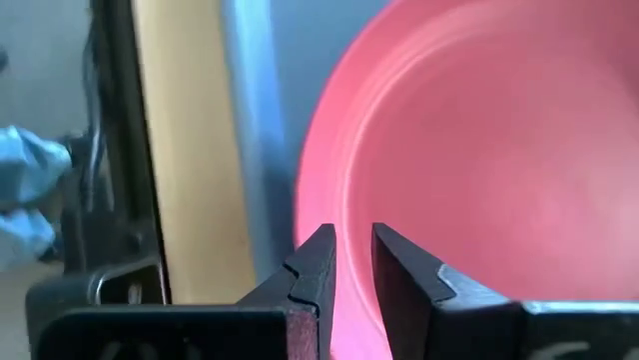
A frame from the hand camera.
The straight-line distance between the gripper tips and the pink-red plate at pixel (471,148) is 0.101 m.
